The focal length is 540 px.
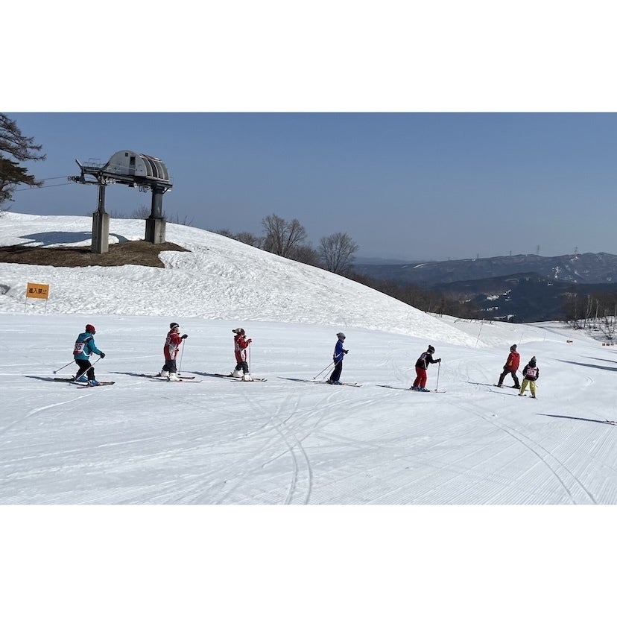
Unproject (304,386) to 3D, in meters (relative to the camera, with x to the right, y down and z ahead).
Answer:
(-0.12, 2.34, 16.33)

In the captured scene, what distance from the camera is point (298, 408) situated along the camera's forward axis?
44.4 feet

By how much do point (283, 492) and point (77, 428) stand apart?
474 centimetres

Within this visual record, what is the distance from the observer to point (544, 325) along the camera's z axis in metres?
77.3

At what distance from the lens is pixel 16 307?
85.7ft

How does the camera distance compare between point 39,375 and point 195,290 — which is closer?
point 39,375

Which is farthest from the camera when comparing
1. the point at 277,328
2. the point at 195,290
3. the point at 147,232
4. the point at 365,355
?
the point at 147,232

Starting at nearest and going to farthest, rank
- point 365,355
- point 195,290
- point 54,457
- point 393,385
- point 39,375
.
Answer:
point 54,457 → point 39,375 → point 393,385 → point 365,355 → point 195,290

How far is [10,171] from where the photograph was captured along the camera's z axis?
35.8 m

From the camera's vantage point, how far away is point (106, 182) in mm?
35250

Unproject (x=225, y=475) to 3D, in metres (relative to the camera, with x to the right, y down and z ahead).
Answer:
(-1.38, 2.76, 8.98)

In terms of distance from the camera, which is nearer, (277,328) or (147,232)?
(277,328)

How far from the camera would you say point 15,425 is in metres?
10.5

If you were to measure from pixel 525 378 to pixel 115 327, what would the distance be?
16693 millimetres

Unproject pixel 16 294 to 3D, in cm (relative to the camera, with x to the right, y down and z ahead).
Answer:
(-1501, -71, 2791)

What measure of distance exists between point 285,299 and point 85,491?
27583mm

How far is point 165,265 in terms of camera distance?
36.2 metres

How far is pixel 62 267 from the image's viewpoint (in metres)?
33.1

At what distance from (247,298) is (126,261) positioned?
8356 millimetres

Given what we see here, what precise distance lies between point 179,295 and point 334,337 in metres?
10.4

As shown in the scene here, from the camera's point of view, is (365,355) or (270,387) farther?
(365,355)

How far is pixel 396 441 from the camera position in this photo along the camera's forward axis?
1167 cm

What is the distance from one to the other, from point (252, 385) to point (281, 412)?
9.52 ft
